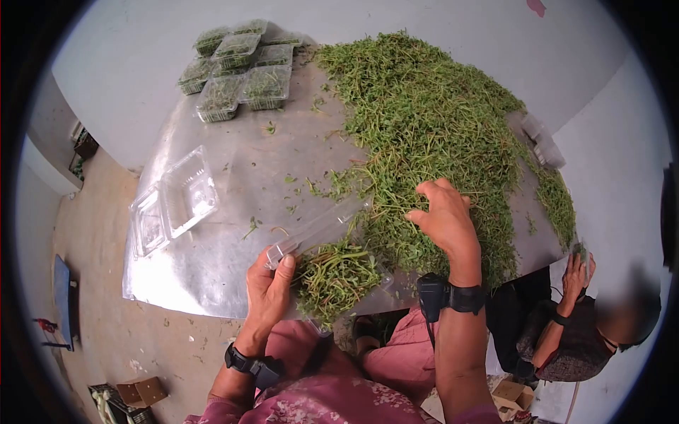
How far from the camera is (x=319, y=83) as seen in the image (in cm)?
48.9

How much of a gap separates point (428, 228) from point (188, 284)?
39.4 centimetres

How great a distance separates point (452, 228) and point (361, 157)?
24.5 cm

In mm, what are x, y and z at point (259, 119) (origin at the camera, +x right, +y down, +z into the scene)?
(-194, -220, 418)

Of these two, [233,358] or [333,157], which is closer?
[233,358]

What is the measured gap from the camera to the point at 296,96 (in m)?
0.46

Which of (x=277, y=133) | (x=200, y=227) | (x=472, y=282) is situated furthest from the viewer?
(x=277, y=133)

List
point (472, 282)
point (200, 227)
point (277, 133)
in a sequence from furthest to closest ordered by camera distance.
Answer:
point (277, 133)
point (200, 227)
point (472, 282)

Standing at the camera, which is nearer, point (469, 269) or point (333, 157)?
point (469, 269)

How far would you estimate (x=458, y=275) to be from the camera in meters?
0.24

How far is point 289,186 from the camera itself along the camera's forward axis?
37.8cm

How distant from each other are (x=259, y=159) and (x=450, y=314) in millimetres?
419

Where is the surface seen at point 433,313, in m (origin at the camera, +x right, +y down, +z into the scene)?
(0.119, 0.132, 0.264)

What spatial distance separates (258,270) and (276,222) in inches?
4.44

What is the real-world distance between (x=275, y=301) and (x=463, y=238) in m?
0.25

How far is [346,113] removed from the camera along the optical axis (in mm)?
462

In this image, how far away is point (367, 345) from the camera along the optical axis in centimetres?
59.0

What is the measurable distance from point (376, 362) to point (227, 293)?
0.30 m

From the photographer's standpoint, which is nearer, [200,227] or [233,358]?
[233,358]

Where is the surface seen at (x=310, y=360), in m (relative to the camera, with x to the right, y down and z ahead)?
(-0.073, 0.284, 0.362)

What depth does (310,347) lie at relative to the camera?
15.53 inches

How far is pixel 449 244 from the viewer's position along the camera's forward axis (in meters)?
0.25

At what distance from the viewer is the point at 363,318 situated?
0.67 metres
